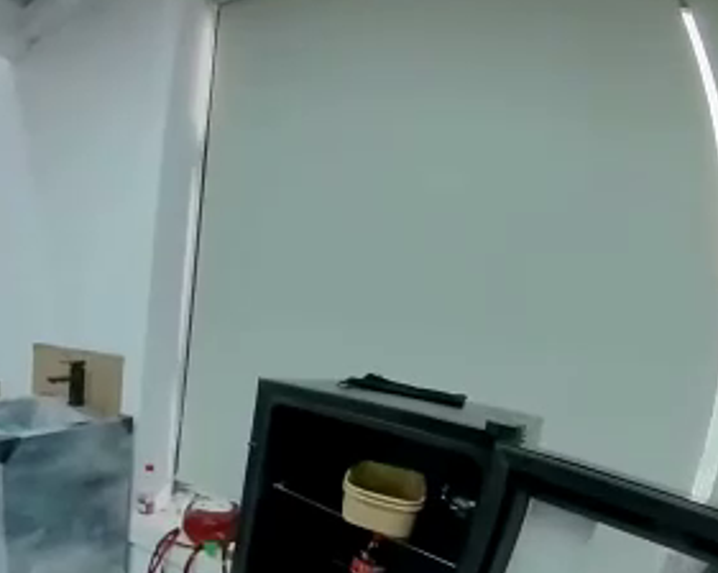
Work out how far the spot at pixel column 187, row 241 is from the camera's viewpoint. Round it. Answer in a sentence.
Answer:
It's roughly 1.4 meters from the lens.
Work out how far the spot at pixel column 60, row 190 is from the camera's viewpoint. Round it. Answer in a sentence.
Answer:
It's roughly 1.4 meters from the lens.
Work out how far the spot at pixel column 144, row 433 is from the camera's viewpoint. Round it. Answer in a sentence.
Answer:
It's roughly 1.1 meters from the lens.
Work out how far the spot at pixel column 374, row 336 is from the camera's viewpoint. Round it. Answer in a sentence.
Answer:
It's roughly 1.3 meters from the lens.
